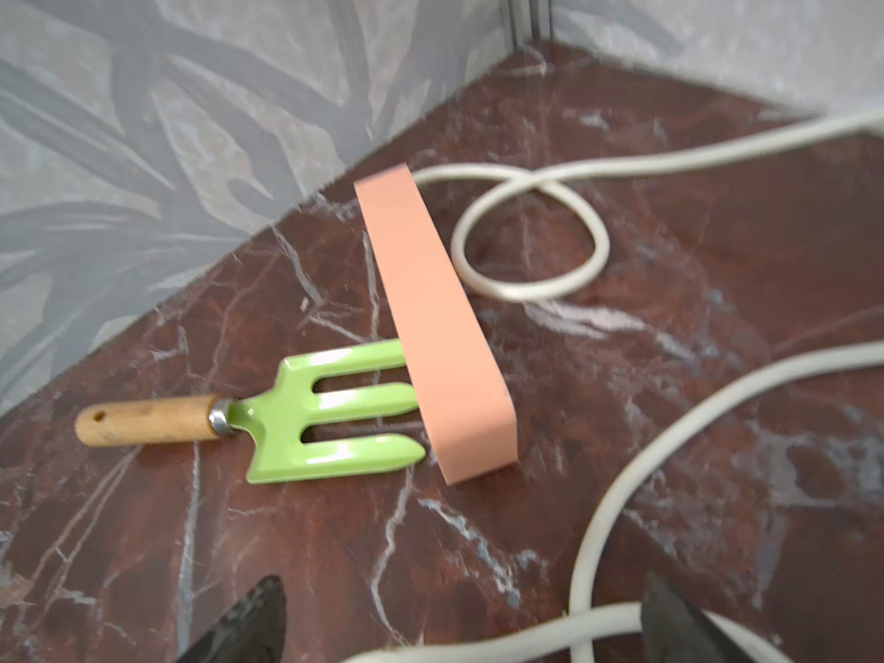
The gap from the gripper tips to the green garden fork is around 153 millimeters.
